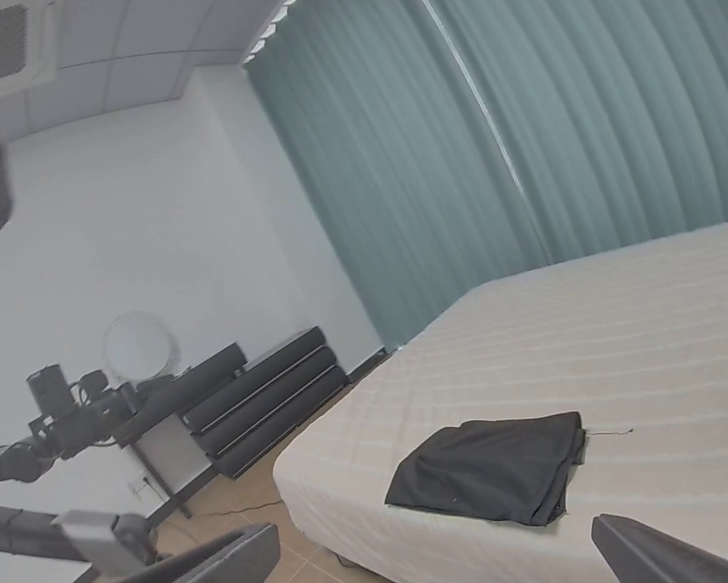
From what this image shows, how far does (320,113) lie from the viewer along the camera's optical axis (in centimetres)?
252.9

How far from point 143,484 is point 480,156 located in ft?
9.915

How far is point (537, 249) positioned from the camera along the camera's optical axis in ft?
6.107

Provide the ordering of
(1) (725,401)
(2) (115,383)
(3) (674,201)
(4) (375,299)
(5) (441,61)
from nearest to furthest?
(1) (725,401) < (3) (674,201) < (5) (441,61) < (2) (115,383) < (4) (375,299)

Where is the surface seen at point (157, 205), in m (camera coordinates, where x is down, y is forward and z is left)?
(-0.700, 2.554, 1.600)

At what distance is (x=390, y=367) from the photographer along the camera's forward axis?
4.051 feet

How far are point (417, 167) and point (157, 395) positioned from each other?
7.127 ft

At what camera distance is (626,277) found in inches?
36.89

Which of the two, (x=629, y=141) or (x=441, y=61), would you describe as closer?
(x=629, y=141)

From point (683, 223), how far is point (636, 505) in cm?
170.1

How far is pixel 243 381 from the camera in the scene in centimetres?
228.3

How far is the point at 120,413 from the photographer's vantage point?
6.203 feet

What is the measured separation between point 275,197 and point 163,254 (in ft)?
3.120

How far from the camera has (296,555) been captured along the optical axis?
3.596ft

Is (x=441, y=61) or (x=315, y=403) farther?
(x=315, y=403)

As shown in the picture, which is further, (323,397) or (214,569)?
(323,397)

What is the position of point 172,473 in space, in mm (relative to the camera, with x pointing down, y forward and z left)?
(1205, 2118, 1407)

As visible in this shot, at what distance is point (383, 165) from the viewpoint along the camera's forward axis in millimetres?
2354

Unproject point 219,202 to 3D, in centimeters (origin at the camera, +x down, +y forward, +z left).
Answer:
(-75.7, 286.5, 121.4)

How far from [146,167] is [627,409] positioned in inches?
128.10

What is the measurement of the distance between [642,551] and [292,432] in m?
2.549

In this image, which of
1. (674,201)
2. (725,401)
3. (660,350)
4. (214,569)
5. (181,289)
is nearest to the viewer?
(214,569)

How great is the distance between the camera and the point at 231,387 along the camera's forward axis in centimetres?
222.6
